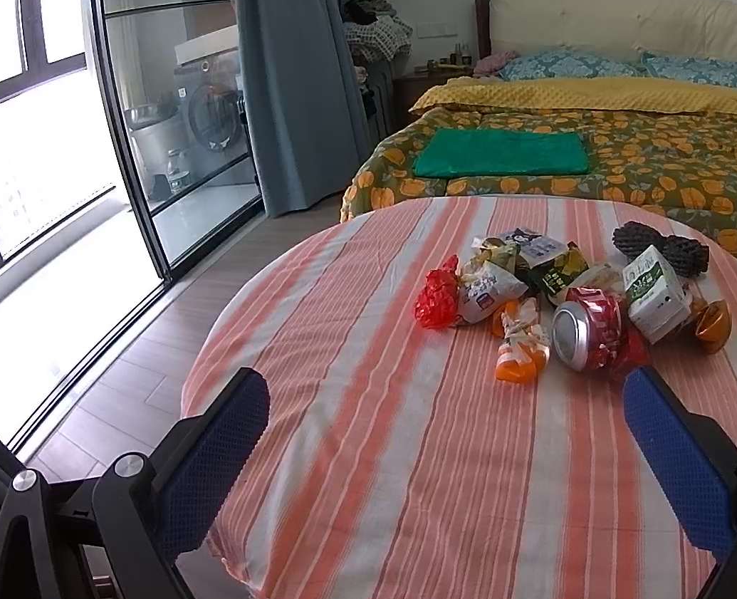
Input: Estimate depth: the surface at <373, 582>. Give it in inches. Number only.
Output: 9.4
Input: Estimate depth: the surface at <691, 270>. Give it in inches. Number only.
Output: 15.9
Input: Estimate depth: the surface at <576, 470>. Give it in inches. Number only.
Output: 10.8
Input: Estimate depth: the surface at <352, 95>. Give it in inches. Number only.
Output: 81.2
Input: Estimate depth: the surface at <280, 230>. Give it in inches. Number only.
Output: 76.3
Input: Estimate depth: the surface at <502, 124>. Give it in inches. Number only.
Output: 41.3
